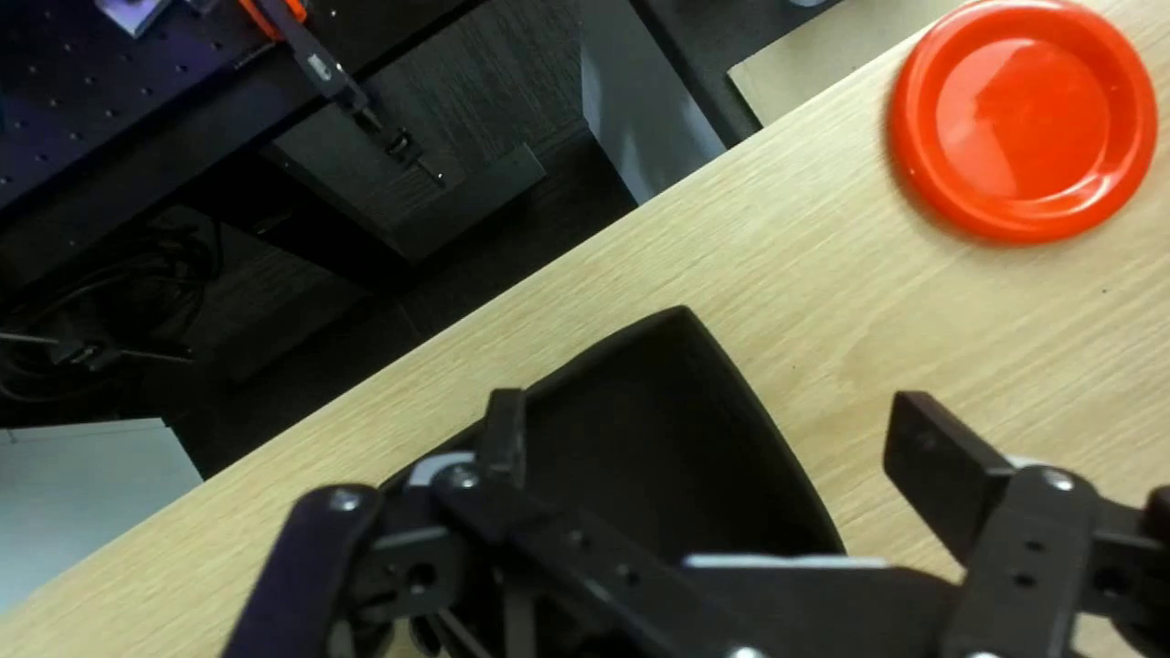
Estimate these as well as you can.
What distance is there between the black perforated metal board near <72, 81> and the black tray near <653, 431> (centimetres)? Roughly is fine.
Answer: 41
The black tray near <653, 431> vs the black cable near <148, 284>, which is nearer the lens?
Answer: black tray
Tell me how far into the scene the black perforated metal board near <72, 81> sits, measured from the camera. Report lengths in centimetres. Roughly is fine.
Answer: 42
